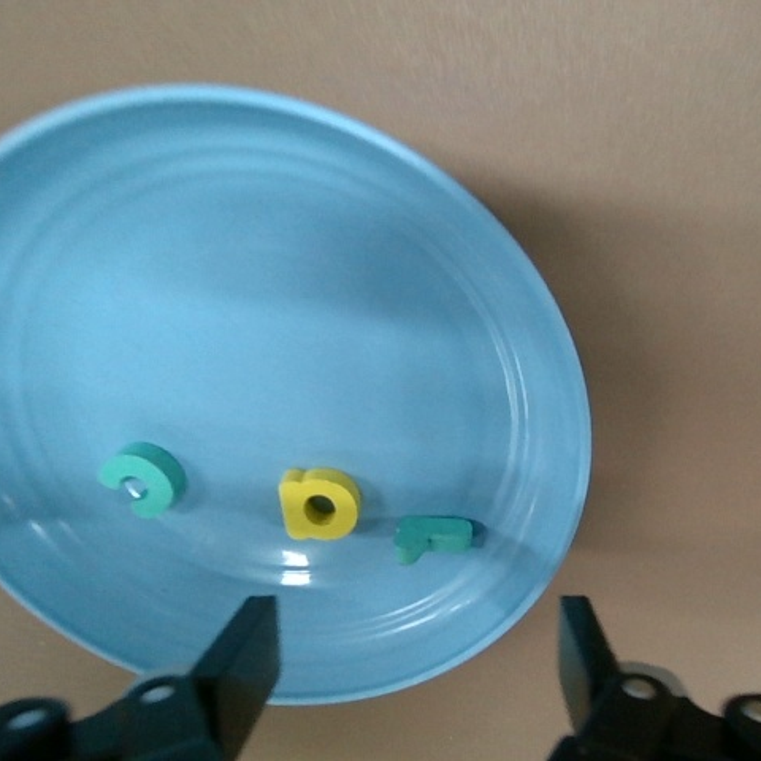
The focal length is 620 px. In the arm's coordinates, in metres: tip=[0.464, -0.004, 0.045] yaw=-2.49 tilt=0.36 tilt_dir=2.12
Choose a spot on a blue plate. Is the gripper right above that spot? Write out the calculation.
Blue plate: at (184, 238)
Going straight down, the gripper lands at: (430, 514)
Gap right in the picture ≈ -0.067 m
Gap up in the picture ≈ 0.092 m
Picture right, in the arm's axes = (cos(yaw), sin(yaw)) = (cos(-2.49), sin(-2.49)) = (-0.795, -0.606)
Picture up, in the arm's axes = (-sin(yaw), cos(yaw)) = (0.606, -0.795)
Move = gap right × picture right + gap up × picture up = -0.067 × (-0.795, -0.606) + 0.092 × (0.606, -0.795) = (0.109, -0.033) m
New position = tip + move = (0.464, -0.004) + (0.109, -0.033) = (0.573, -0.037) m
Distance to move = √(0.109² + (-0.033)²) = 0.114 m
Lined up (within 0.02 m)? 0.114 ≥ 0.02, so no
